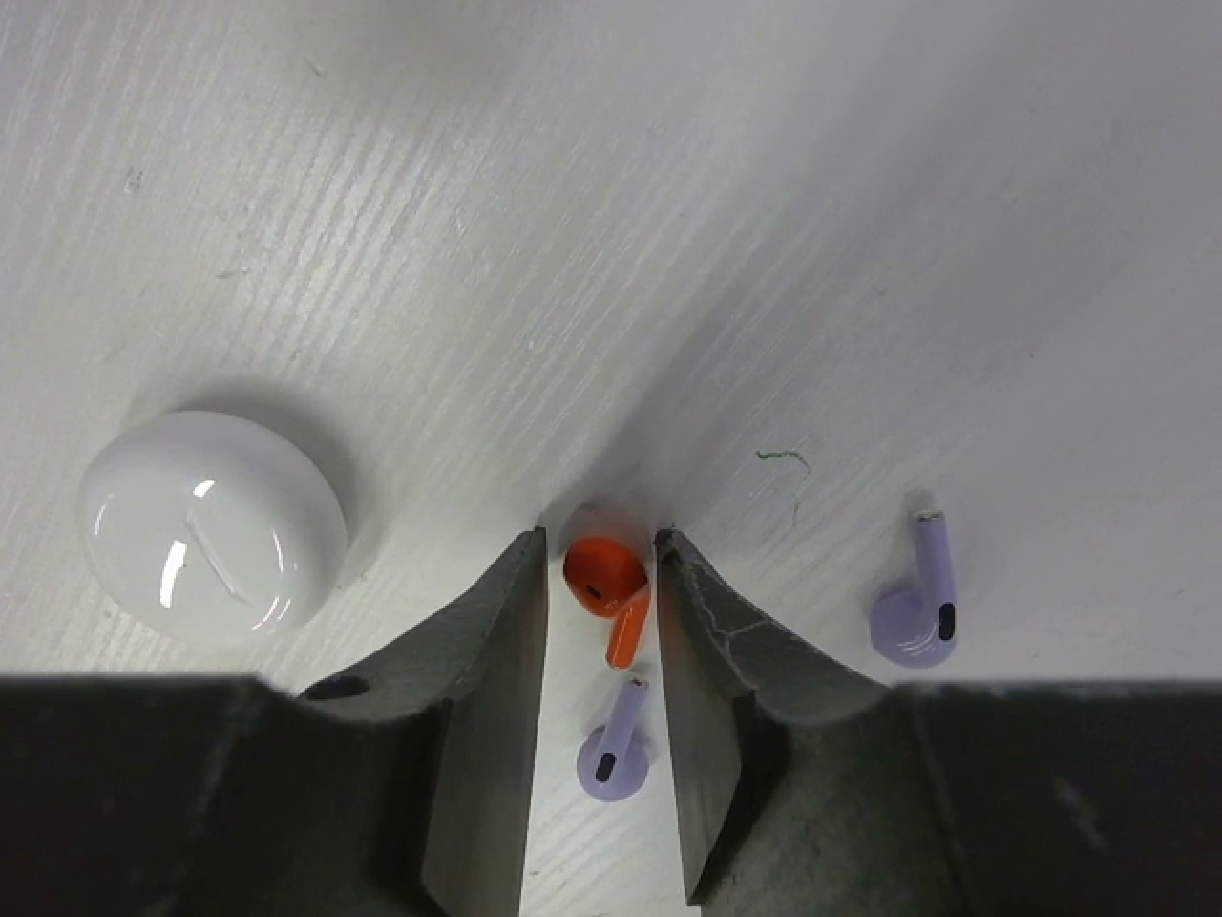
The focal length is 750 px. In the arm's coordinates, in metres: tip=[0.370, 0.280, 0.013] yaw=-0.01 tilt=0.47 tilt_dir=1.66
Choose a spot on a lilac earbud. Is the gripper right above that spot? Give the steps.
Lilac earbud: pixel (909, 619)
Going straight down, the gripper lands at: (602, 545)
Error right in the image ≈ 0.061 m
Error up in the image ≈ -0.011 m
Image right, in the arm's axes = (cos(yaw), sin(yaw)) = (cos(-0.01), sin(-0.01)) = (1.000, -0.010)
Image up, in the arm's axes = (-sin(yaw), cos(yaw)) = (0.010, 1.000)
Move = error right * image right + error up * image up = 0.061 * (1.000, -0.010) + (-0.011) * (0.010, 1.000) = (0.061, -0.012) m
Goal = tip + move = (0.370, 0.280) + (0.061, -0.012) = (0.431, 0.268) m
Length of the move = sqrt(0.061^2 + (-0.012)^2) = 0.062 m
Lined up (within 0.02 m)? 0.062 >= 0.02, so no
